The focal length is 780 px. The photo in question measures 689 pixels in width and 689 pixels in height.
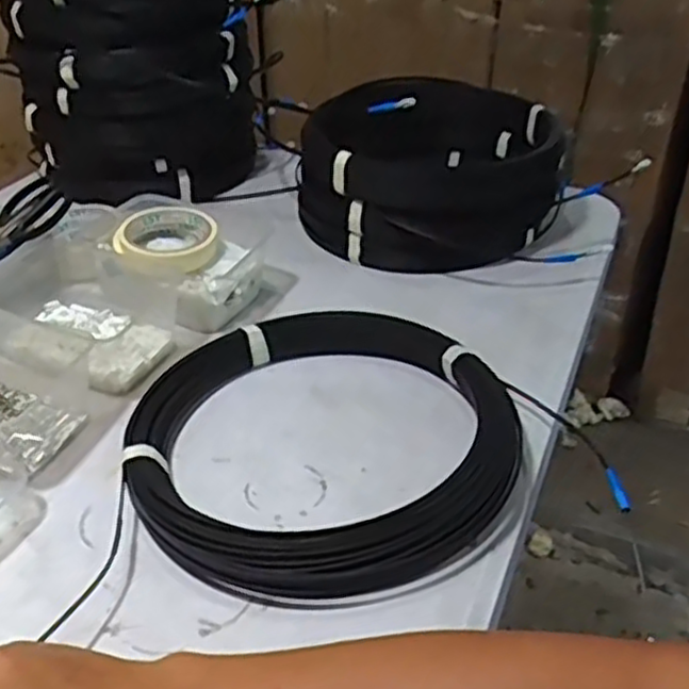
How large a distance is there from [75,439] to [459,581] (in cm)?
32.9

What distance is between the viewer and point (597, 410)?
5.709 feet

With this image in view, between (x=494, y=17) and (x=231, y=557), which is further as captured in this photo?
(x=494, y=17)

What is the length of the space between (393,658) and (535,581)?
3.571 ft

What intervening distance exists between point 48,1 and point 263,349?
45.4cm

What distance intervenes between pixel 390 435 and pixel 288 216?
393mm

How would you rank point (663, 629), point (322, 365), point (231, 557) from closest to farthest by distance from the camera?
1. point (231, 557)
2. point (322, 365)
3. point (663, 629)

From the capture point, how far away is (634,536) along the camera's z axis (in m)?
1.467

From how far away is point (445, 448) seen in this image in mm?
594

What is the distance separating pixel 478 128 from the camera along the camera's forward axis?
0.971 m

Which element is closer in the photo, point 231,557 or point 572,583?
point 231,557

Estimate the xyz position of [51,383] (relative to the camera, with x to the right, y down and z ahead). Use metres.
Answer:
(-0.257, 0.034, 0.674)

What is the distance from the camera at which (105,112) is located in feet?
2.883

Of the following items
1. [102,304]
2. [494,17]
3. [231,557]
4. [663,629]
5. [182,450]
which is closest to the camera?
[231,557]

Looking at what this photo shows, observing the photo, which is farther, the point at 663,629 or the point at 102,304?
the point at 663,629

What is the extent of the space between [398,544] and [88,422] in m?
0.297

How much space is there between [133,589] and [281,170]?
66.7 cm

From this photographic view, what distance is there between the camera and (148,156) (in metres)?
0.916

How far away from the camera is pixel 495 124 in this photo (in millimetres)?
949

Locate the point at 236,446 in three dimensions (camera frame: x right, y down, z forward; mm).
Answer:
(-83, 79, 595)

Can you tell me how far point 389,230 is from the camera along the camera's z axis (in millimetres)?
793

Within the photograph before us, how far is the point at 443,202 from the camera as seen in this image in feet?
2.533

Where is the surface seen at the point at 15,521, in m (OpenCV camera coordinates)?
(-0.234, 0.125, 0.539)
